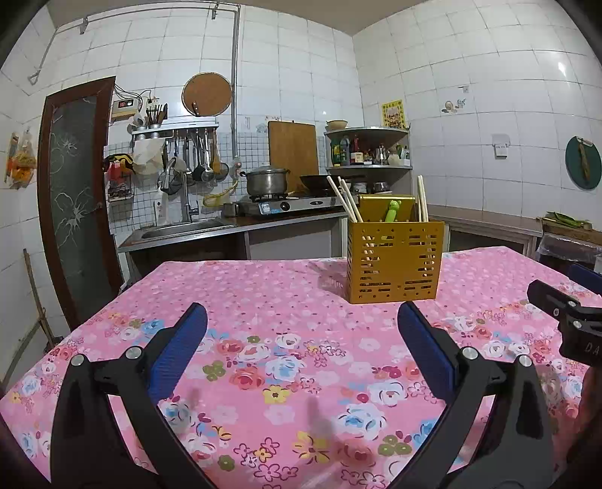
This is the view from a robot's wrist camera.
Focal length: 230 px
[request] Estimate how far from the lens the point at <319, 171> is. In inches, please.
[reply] 76.1 in
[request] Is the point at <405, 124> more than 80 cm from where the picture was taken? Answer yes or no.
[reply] Yes
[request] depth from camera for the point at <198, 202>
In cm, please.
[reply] 140.6 cm
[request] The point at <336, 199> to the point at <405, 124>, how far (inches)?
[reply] 42.5 in
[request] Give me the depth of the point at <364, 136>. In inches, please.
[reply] 71.2 in
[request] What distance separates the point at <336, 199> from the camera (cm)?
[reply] 142.3 cm
